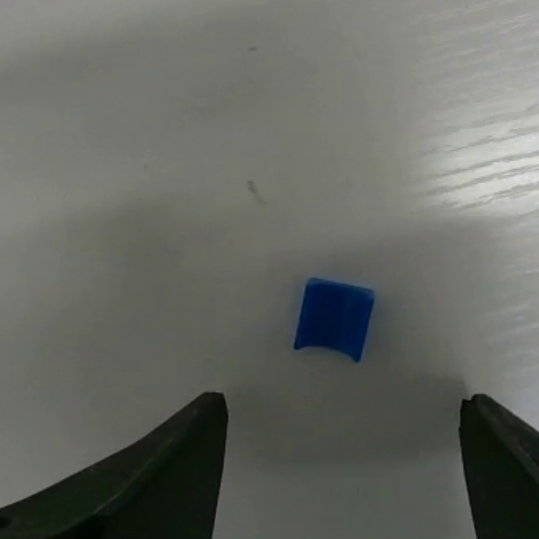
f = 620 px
**Question:** how wide would u say the blue lego at (336, 309) is
In meters, please.
**Answer:** 0.016

**Question:** Compute the depth of the blue lego at (336, 309) in camera coordinates. In meters, please.
**Answer:** 0.146

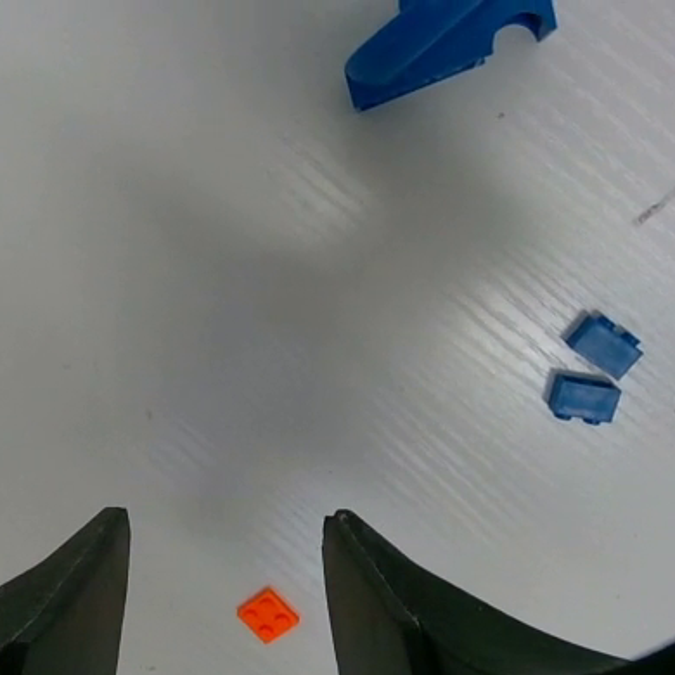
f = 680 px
**Question:** Compute the depth of the small orange lego at (265, 613) in camera coordinates. In meters, please.
**Answer:** 0.239

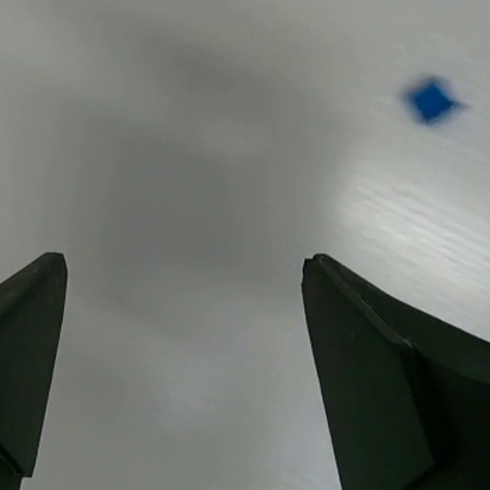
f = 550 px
**Question:** Compute the depth of the tiny blue brick at (429, 99) in camera coordinates. In meters, please.
**Answer:** 0.232

